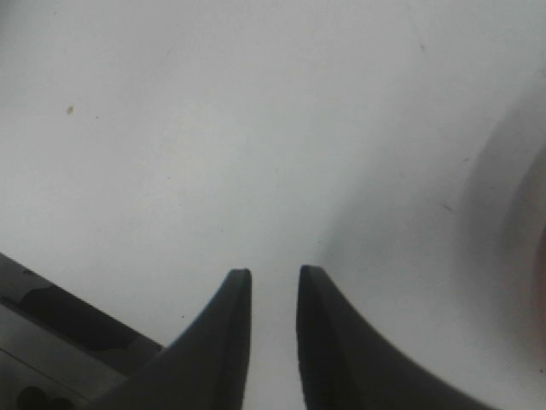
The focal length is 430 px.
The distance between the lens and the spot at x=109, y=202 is 9.4 inches.
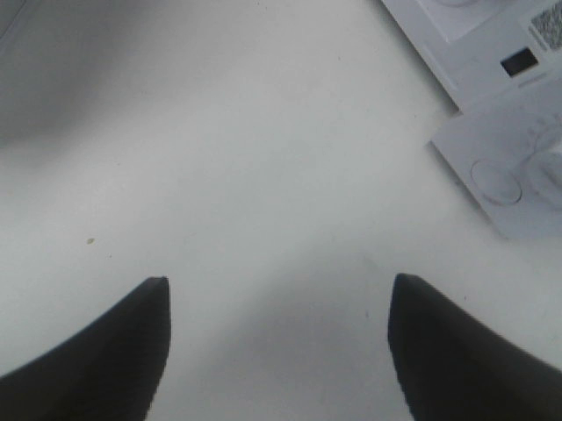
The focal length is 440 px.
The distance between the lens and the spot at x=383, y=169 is 12.8 inches.
